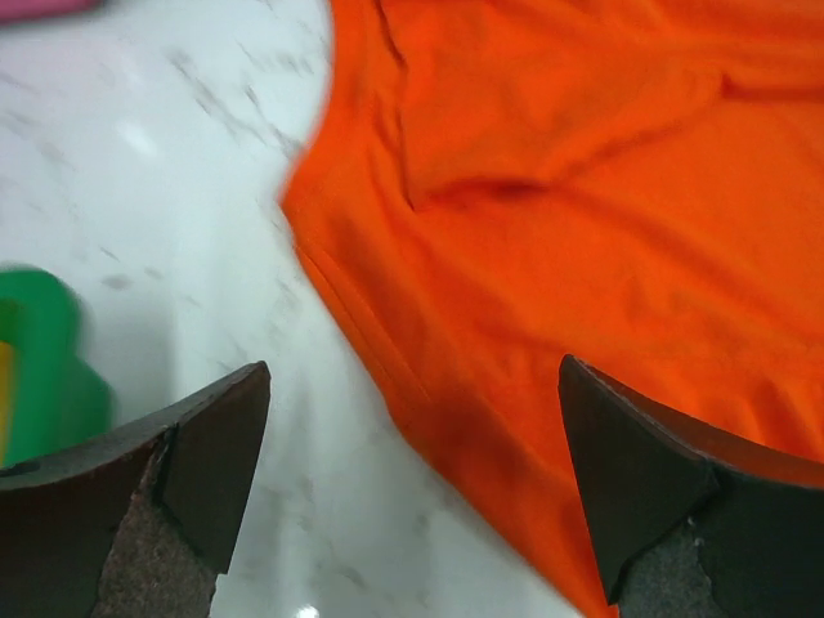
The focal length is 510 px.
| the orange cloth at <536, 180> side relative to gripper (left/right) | right |
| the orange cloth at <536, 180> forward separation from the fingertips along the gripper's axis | 107 mm |
